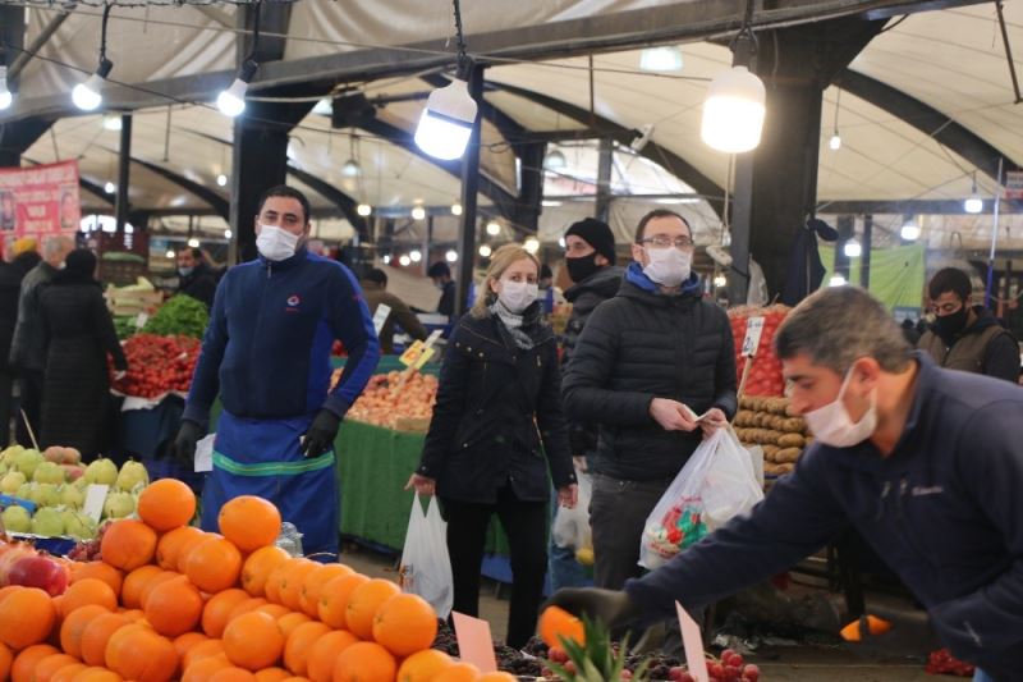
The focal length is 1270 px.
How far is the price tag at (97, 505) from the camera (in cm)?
530.5
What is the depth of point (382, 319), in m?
10.078
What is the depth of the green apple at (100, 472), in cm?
589.1
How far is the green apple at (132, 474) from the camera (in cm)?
585.5
